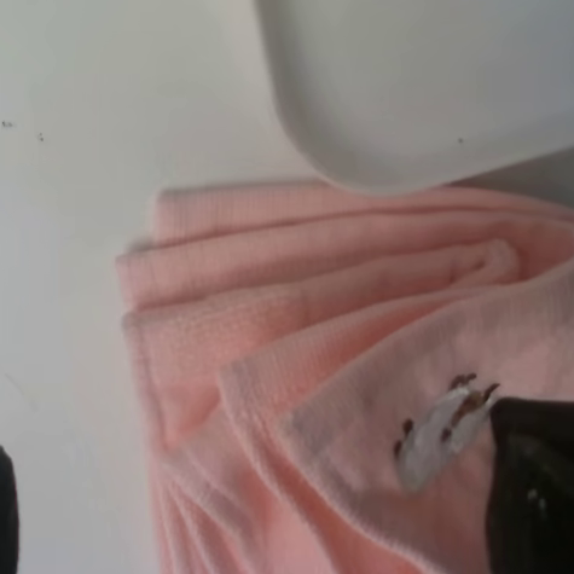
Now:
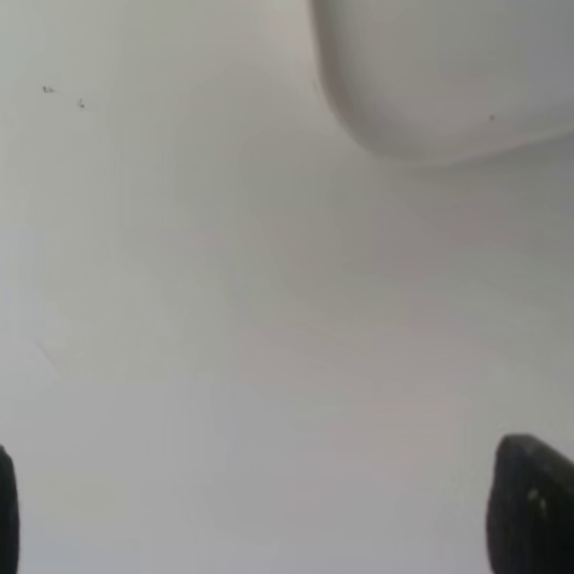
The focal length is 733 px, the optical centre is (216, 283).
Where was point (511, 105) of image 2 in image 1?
[483, 133]
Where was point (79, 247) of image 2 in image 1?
[45, 281]
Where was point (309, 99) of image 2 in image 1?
[273, 131]
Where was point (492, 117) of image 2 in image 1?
[463, 145]
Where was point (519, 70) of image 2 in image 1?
[489, 97]
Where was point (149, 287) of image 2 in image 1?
[116, 319]
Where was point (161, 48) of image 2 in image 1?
[120, 85]
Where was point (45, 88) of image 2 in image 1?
[6, 126]
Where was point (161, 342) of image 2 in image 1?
[130, 374]
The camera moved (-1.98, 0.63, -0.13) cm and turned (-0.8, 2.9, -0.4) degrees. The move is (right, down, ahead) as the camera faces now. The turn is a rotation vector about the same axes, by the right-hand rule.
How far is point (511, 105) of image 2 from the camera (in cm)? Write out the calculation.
Same point in image 1: (483, 133)
Lens distortion: small
Corrected for the turn = (483, 133) rotated by (0.8, -2.9, 0.4) degrees = (443, 127)
Disparity in x = 443 - 511 = -68 px
Pixels from centre = 443 - 216 = 227 px
Depth = (focal length * move right - pixels from centre * move ahead) / disparity = (733 * (-1.98) - 227 * (-0.13)) / (-68) = (-1451.34 - (-29.51)) / (-68) = -1421.83 / (-68) = 20.9 cm
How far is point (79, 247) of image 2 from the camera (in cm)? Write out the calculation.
Same point in image 1: (45, 281)
Lens distortion: small
Corrected for the turn = (45, 281) rotated by (0.8, -2.9, 0.4) degrees = (5, 269)
Disparity in x = 5 - 79 = -74 px
Pixels from centre = 5 - 216 = -211 px
Depth = (focal length * move right - pixels from centre * move ahead) / disparity = (733 * (-1.98) - (-211) * (-0.13)) / (-74) = (-1451.34 - 27.43) / (-74) = -1478.77 / (-74) = 20.0 cm
